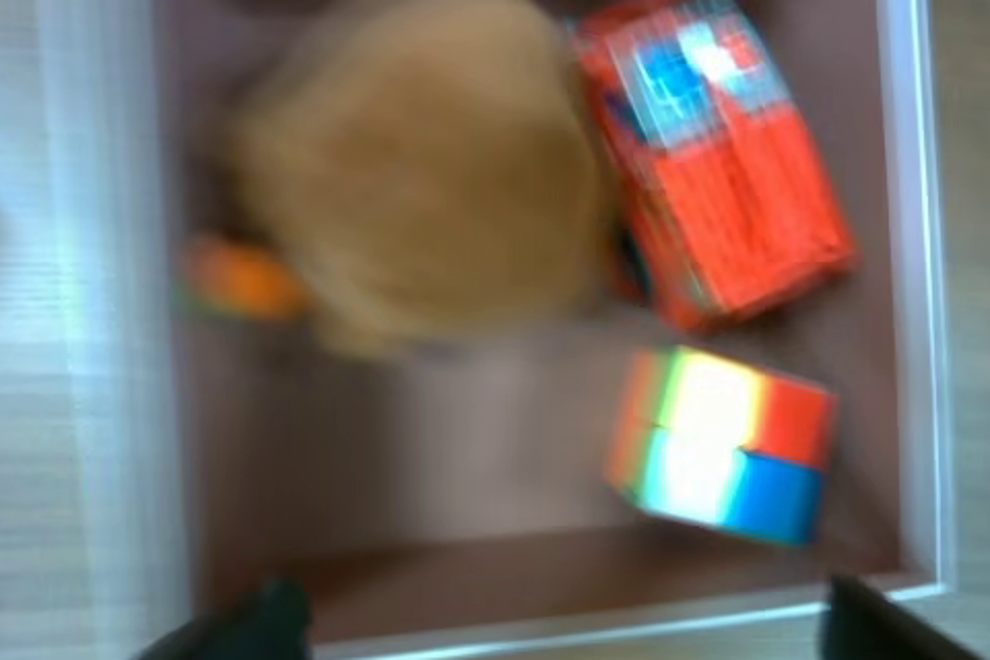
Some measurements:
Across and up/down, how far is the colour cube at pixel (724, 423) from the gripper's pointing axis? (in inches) right 1.8 inches and down 1.2 inches
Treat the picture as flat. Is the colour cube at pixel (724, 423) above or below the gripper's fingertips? above
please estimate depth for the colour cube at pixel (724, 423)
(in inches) 7.9 inches
